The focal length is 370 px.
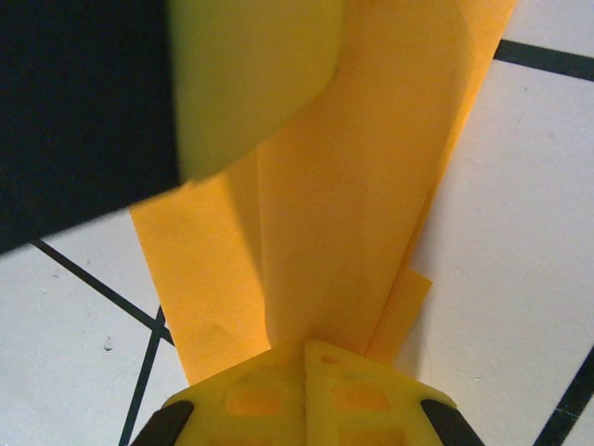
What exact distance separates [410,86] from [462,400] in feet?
0.225

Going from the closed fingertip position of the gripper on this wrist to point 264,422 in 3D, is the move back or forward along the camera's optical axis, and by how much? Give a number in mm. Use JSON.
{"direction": "back", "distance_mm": 35}

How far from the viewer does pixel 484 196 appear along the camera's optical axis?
0.076 metres

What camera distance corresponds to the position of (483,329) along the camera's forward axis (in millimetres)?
77

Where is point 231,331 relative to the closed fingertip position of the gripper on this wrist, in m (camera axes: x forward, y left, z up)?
(0.010, 0.020, 0.005)

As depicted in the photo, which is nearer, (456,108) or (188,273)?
(456,108)

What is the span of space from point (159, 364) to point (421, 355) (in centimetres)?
8.1

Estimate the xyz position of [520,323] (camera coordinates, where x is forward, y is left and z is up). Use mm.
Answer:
(74, -46, -20)

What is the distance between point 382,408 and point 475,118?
60 mm

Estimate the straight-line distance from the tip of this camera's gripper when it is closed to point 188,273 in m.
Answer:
0.042

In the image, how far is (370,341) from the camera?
0.087 meters

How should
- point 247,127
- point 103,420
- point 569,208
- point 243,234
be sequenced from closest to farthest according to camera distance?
point 247,127, point 569,208, point 243,234, point 103,420

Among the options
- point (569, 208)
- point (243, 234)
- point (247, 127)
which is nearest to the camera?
point (247, 127)

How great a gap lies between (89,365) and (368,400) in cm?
10.9

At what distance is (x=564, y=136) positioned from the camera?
69 millimetres

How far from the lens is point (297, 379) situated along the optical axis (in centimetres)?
7.1

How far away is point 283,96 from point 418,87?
3.7 cm

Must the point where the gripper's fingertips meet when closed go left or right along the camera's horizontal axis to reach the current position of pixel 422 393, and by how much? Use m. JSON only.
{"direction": "right", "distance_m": 0.020}

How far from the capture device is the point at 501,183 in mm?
74

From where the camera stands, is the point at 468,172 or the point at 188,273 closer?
the point at 468,172

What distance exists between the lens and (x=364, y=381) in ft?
0.233

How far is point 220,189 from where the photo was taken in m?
0.102

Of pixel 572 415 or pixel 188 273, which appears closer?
pixel 572 415

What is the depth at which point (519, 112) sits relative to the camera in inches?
2.83

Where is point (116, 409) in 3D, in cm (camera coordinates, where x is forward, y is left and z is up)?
(12.6, 6.3, -6.3)

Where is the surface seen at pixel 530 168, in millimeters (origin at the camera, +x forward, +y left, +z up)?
(72, -46, 12)
